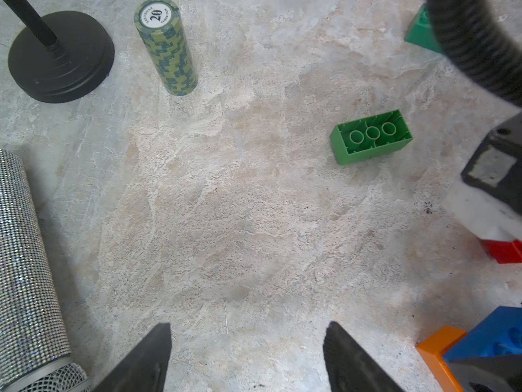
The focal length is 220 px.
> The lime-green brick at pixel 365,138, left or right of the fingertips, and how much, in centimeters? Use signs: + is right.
10.9
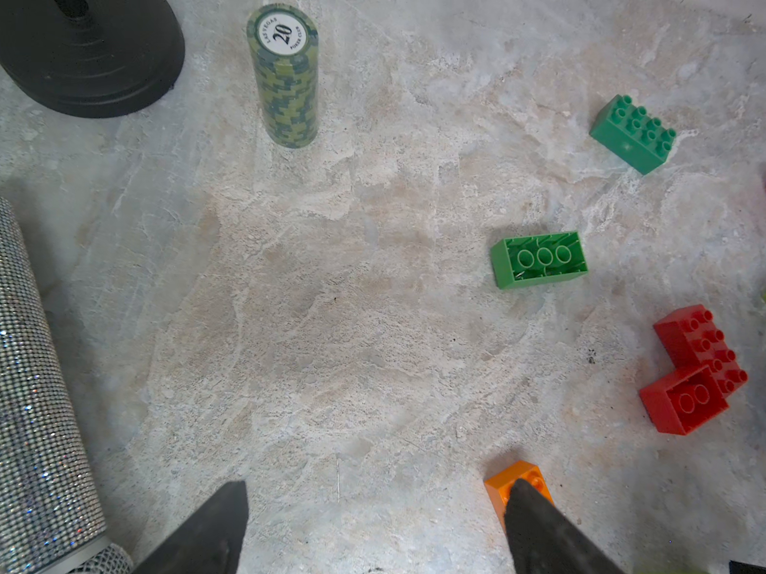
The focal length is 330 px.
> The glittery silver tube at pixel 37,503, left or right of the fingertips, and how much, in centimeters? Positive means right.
-14.9
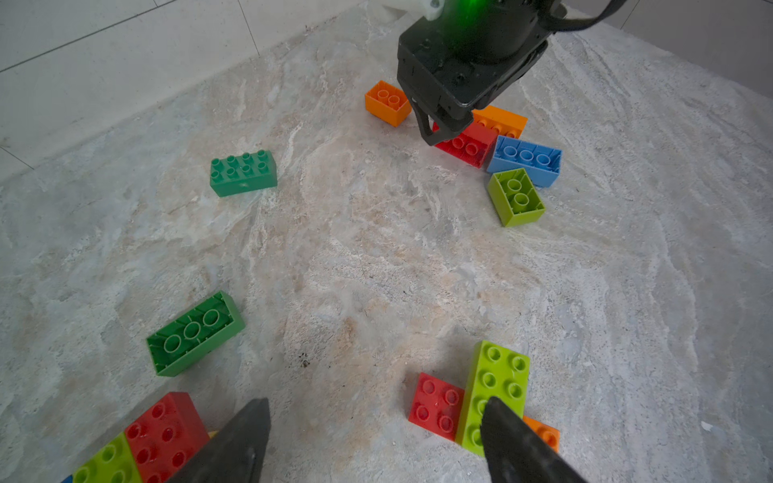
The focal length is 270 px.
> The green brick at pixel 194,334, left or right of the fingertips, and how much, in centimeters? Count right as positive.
-14.5
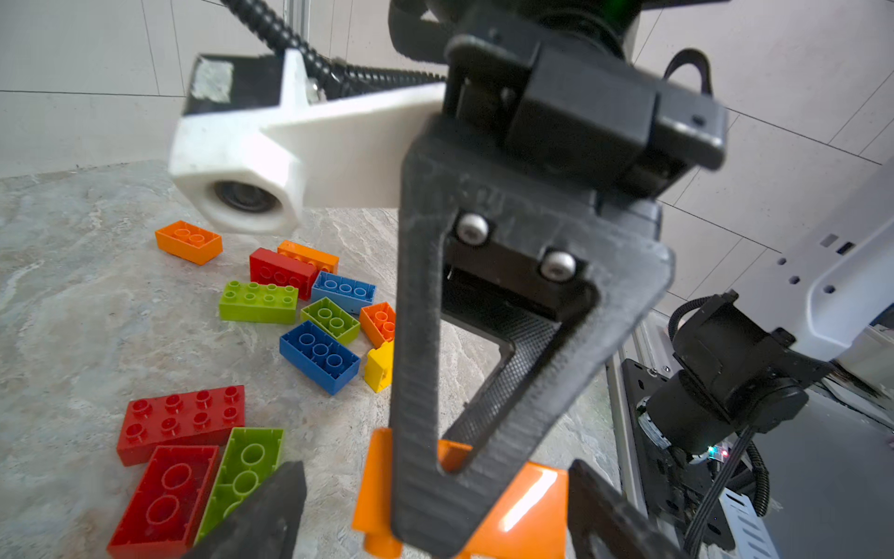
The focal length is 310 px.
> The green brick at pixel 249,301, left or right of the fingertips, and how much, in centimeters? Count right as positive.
-16.8
